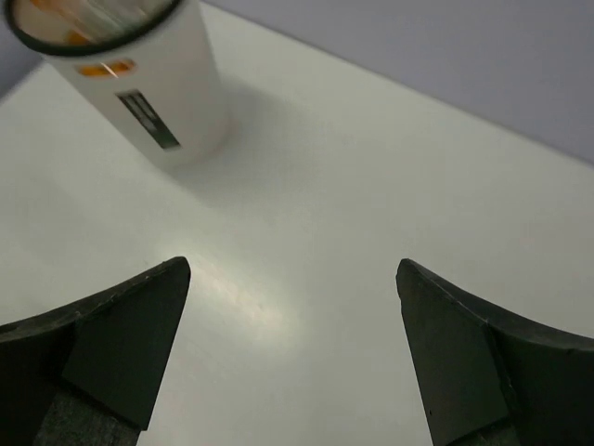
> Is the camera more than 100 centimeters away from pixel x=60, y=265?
no
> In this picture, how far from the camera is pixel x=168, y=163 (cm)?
56.3
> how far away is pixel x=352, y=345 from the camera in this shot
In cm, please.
45.1
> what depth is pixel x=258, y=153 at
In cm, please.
56.6
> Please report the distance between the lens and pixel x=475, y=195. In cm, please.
51.6
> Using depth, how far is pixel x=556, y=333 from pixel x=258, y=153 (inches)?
20.5
